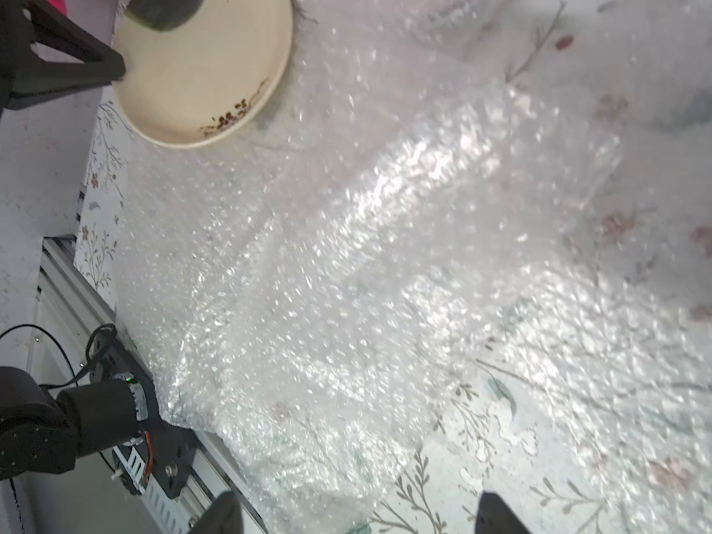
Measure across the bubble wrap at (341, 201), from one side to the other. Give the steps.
Physical size: about 33.8 cm
Opposite edges: (188, 424), (441, 58)
Size in pixels = sqrt((441 - 188)^2 + (424 - 58)^2) = 445 px
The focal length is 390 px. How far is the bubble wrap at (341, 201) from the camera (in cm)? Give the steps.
Depth = focal length * physical size / size in pixels = 390 * 33.8 / 445 = 29.6 cm
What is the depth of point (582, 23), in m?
0.182
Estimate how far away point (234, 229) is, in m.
0.323
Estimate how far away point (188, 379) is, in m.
0.349
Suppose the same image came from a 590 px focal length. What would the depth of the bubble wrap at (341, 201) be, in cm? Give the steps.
Depth = focal length * physical size / size in pixels = 590 * 33.8 / 445 = 44.8 cm
